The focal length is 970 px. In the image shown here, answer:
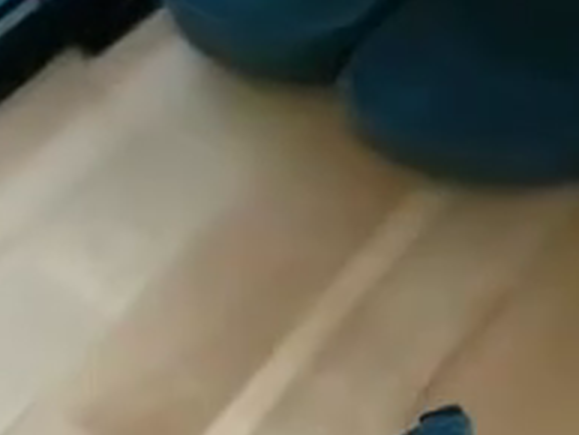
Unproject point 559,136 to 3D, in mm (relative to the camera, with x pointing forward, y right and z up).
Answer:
(279, 79, 24)

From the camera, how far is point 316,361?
272 mm

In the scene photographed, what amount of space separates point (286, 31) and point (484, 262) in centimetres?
9.6

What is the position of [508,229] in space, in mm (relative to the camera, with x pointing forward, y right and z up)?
(286, 65, -3)

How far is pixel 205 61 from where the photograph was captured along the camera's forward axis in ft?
1.178

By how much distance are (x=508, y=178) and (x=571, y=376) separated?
0.064 meters

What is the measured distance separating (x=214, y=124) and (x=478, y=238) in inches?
3.97

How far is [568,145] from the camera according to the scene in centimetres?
27.8

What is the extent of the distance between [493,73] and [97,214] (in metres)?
0.130

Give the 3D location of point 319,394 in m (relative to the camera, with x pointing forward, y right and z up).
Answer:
(0.266, 0.009, -0.048)

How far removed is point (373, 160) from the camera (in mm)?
314

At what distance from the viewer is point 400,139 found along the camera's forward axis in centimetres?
28.9

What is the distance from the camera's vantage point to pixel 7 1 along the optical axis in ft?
1.200

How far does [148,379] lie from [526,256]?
0.365 feet

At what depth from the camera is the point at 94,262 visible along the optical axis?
31.3 centimetres

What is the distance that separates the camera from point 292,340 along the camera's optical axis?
27.9 centimetres

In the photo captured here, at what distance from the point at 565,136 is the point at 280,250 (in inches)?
3.60

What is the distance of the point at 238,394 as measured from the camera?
27.2cm
